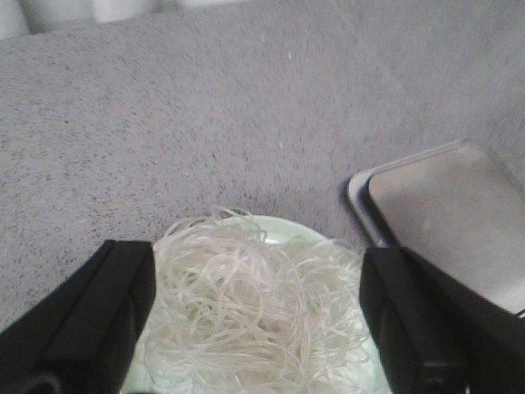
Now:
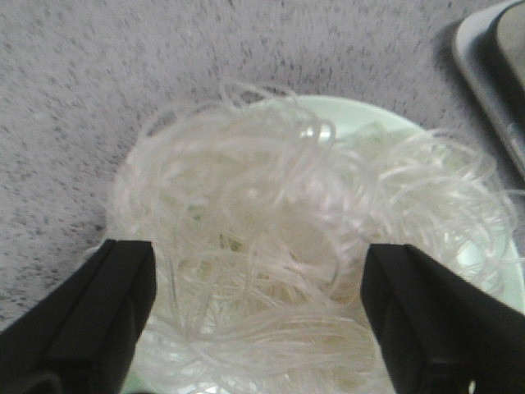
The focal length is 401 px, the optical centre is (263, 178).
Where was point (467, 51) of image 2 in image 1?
[355, 194]
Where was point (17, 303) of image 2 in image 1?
hidden
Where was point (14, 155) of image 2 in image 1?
[62, 246]
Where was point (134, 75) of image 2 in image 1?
[148, 197]
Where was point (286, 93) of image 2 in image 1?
[246, 214]
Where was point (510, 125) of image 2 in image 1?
[380, 240]
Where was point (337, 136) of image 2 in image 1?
[277, 242]
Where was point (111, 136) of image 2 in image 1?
[130, 236]
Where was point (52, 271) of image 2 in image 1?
hidden
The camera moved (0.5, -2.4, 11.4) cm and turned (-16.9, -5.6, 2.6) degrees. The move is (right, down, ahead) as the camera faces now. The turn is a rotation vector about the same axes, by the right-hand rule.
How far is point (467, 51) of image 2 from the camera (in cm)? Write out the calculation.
Same point in image 1: (355, 194)
Lens distortion: small
Without the rotation = (355, 194) rotated by (16.9, 5.6, -2.6) degrees = (399, 67)
Parallax in x = 399 - 467 = -68 px
Pixels from centre = 399 - 263 = 136 px
Depth = (focal length * move right - pixels from centre * move ahead) / parallax = (401 * 0.5 - 136 * 11.4) / (-68) = (200.5 - 1550.4) / (-68) = -1349.9 / (-68) = 19.9 cm
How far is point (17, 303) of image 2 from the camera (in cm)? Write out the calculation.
Same point in image 1: hidden, so can't triangulate
Depth by eye ≈ 18.6 cm
